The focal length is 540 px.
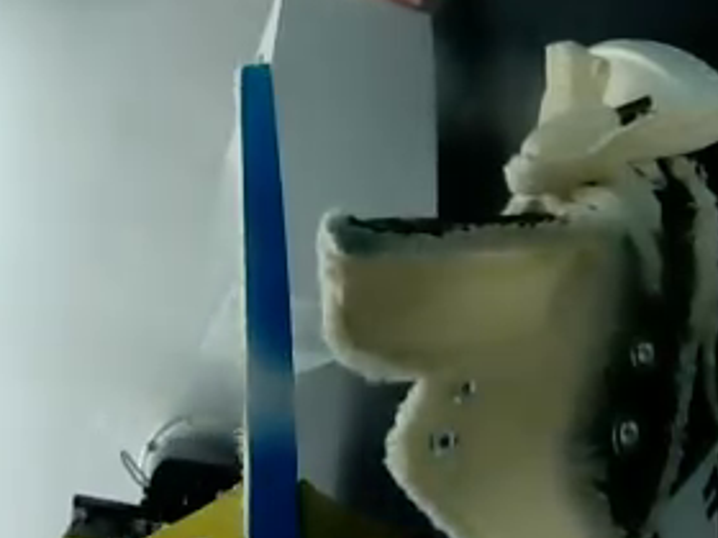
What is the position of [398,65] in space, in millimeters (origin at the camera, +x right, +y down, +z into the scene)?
(37, -173, 439)

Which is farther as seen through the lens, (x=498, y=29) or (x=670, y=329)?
(x=498, y=29)

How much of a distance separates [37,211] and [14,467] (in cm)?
78.4

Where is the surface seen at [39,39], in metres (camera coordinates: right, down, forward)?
(-1.063, -0.819, 1.515)

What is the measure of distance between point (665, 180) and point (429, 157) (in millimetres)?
297

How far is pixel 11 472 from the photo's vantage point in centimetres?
126.7

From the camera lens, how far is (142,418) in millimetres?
1433

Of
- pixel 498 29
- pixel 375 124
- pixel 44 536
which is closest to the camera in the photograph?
pixel 498 29

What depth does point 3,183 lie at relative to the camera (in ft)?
4.608

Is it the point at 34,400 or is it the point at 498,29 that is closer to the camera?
the point at 498,29

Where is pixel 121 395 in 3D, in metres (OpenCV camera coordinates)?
(-0.677, 0.364, 1.424)

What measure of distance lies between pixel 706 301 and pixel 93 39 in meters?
1.929

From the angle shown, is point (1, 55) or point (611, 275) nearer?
point (611, 275)

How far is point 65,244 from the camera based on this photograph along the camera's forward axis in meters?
1.442

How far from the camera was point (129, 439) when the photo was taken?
140.8 centimetres

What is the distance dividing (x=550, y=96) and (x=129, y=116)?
167.8cm

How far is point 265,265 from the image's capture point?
0.326ft

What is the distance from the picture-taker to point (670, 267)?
121mm

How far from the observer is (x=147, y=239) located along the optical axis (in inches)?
60.25

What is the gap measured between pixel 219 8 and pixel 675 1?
6.122ft

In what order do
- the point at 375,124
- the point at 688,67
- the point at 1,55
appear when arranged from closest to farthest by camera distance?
1. the point at 688,67
2. the point at 375,124
3. the point at 1,55

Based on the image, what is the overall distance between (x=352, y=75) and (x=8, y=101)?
62.09 inches

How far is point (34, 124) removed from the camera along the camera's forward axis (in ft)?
4.808
